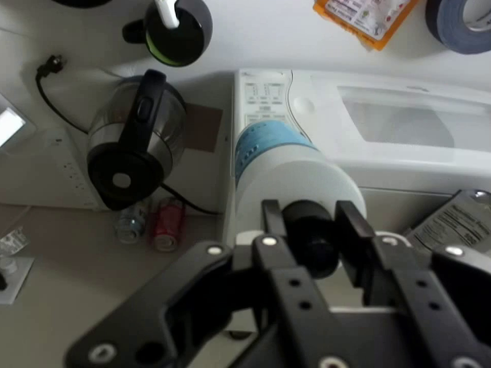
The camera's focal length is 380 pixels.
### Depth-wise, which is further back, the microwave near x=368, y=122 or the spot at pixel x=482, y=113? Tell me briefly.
The more distant is the spot at pixel x=482, y=113.

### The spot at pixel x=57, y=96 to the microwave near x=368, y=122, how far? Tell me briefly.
Roughly 55.6 centimetres in a straight line.

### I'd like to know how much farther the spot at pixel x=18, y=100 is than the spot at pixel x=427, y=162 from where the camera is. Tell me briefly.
Roughly 23.7 centimetres.

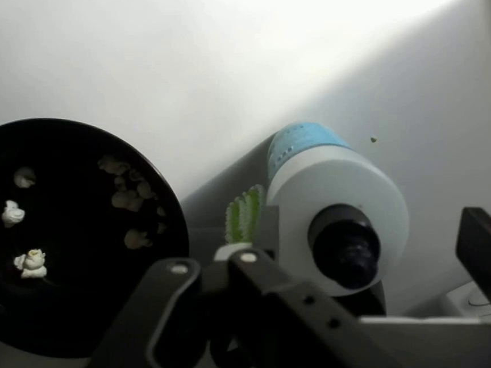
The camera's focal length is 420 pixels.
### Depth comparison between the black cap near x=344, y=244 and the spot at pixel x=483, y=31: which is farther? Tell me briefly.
The spot at pixel x=483, y=31, I'd say.

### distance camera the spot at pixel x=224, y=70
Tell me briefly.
Close to 32.9 centimetres.

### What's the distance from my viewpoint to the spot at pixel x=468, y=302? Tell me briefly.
Close to 32.1 centimetres.

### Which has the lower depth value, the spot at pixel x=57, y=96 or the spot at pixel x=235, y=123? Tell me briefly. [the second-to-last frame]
I'd say the spot at pixel x=235, y=123.

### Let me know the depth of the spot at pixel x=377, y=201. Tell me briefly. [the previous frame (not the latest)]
48.6 centimetres from the camera.

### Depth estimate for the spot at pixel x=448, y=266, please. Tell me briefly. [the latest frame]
I'd estimate 35.9 centimetres.

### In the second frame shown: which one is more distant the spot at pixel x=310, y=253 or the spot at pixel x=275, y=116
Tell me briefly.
The spot at pixel x=275, y=116.

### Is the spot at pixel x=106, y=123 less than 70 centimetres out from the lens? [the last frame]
yes

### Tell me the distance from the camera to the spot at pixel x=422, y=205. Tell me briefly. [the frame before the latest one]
I'd estimate 49.1 centimetres.

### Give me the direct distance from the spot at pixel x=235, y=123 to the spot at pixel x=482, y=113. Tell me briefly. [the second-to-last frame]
The distance is about 44.7 centimetres.

